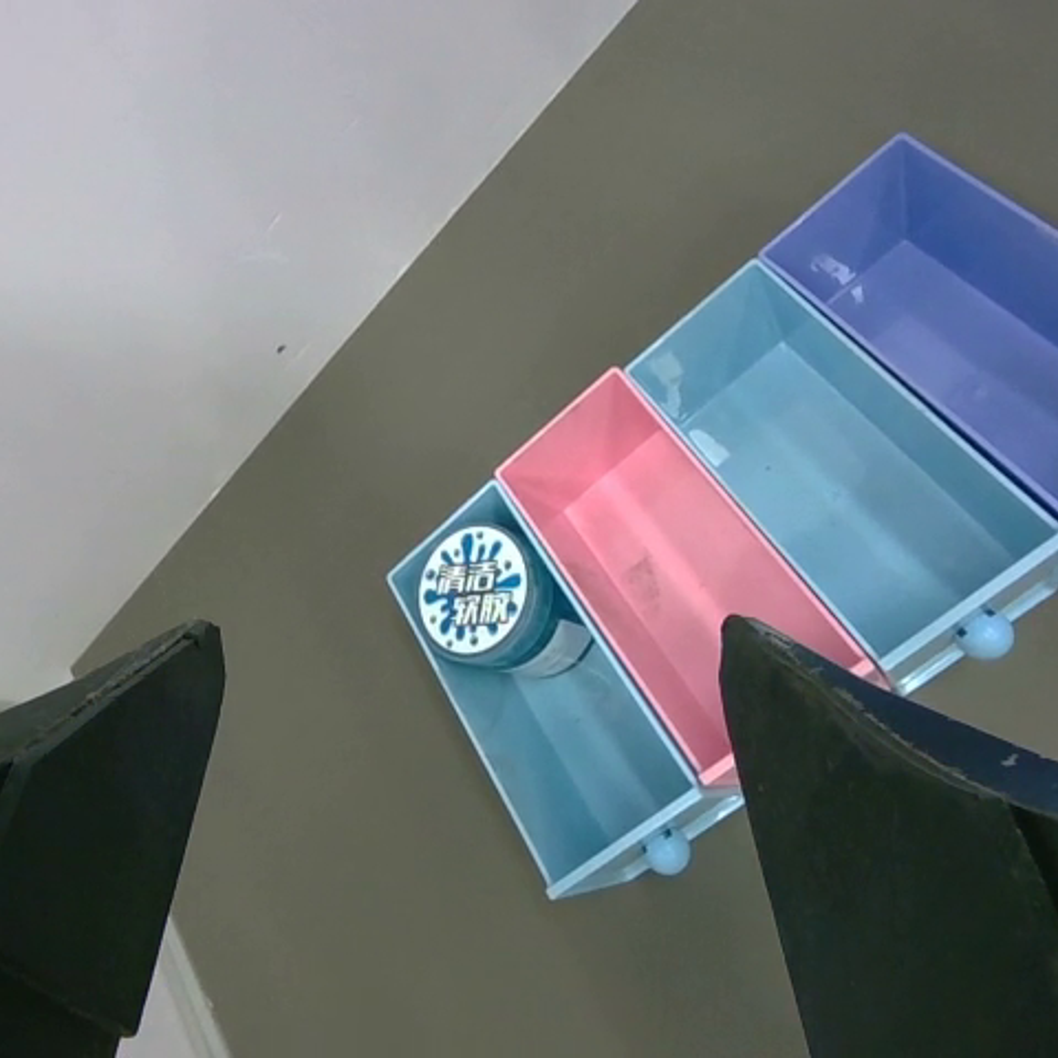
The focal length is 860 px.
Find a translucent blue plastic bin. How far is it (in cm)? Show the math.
Location: (913, 538)
Edge pixels: (709, 298), (1011, 641)
Span in pixels = √((1011 - 709)² + (641 - 298)²) = 457 px
Physical span ≈ 18.2 cm
Depth = focal length · physical span / span in pixels = 860 · 18.2 / 457 = 34.2 cm
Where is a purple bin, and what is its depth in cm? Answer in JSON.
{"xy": [1019, 336], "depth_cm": 36.6}
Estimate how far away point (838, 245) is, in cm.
38.8
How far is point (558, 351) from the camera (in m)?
0.49
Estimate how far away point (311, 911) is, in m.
0.47
